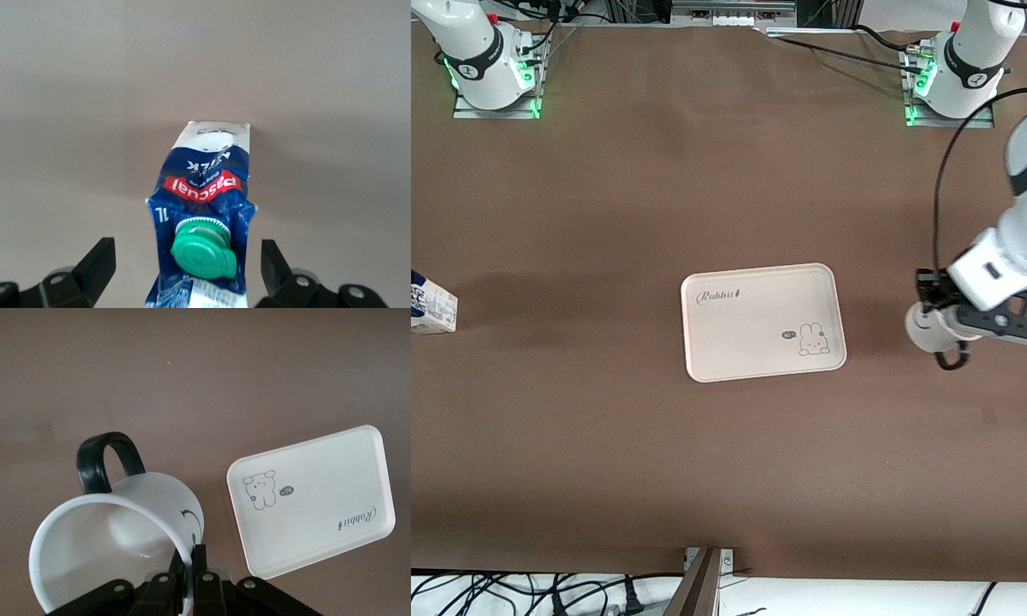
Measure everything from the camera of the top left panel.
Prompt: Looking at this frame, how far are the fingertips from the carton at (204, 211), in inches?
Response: About 1.6 in.

